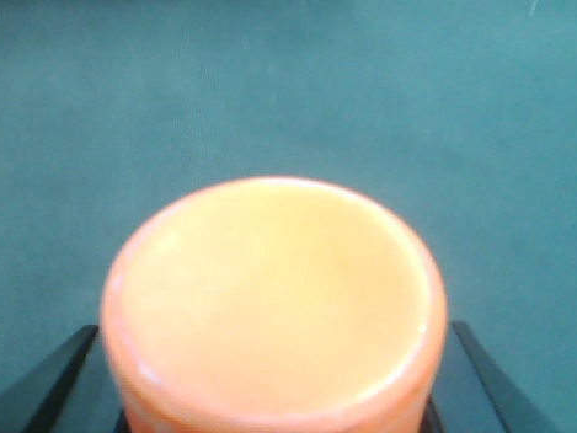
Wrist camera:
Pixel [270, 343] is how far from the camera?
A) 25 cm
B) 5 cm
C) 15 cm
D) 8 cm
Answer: D)
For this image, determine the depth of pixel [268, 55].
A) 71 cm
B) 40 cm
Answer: A)
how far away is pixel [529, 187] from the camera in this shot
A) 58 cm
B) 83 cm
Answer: A)
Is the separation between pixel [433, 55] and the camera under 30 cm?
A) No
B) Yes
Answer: A)
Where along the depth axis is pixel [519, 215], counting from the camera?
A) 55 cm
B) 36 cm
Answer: A)
